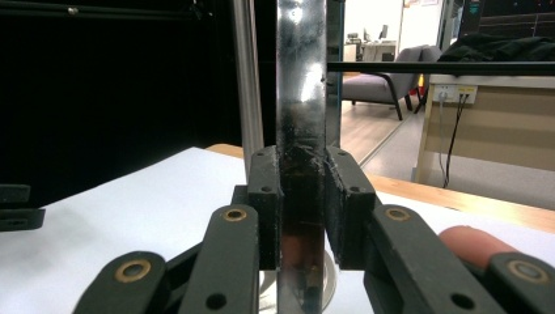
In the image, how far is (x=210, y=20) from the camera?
1.442m

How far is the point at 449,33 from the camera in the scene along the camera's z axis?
435.8 cm

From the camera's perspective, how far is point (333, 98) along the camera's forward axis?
2.054m

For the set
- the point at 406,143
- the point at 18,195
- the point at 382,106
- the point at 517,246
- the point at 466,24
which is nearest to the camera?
the point at 517,246

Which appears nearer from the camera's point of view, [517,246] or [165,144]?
[517,246]

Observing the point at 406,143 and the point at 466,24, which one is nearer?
the point at 466,24

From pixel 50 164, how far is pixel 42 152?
0.164 ft

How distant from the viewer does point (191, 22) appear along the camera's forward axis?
1421mm

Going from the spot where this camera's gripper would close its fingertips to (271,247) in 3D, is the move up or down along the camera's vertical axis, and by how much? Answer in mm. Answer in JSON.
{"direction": "down", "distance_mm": 19}

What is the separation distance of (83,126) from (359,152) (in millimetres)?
2000

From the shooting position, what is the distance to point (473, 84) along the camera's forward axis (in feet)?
4.224

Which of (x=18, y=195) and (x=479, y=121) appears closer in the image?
(x=18, y=195)

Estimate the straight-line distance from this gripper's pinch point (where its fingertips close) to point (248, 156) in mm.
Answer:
142

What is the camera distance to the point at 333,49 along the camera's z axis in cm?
214.3

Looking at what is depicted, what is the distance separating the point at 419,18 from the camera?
14.708 feet

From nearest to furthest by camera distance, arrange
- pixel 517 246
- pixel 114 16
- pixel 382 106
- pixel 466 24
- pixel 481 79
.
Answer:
pixel 517 246 → pixel 114 16 → pixel 481 79 → pixel 466 24 → pixel 382 106

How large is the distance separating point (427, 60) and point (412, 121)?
784 mm

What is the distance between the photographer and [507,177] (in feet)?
6.336

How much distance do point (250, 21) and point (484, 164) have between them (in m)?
2.505

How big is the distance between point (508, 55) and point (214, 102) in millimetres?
1418

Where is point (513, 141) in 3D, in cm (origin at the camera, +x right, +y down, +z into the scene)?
(107.7, -6.7, 128.4)

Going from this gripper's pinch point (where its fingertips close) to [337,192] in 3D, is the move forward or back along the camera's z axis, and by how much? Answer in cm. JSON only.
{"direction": "back", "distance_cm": 3.2}

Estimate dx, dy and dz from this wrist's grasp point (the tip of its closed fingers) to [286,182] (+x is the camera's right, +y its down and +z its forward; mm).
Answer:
(-6, 1, -27)

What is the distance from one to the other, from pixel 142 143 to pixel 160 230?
1.052 meters

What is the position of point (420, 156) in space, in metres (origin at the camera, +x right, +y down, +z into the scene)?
(0.791, -0.002, 1.559)

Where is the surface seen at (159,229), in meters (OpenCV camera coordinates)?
(-0.163, 0.101, 0.391)

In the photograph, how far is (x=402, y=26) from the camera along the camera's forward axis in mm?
4616
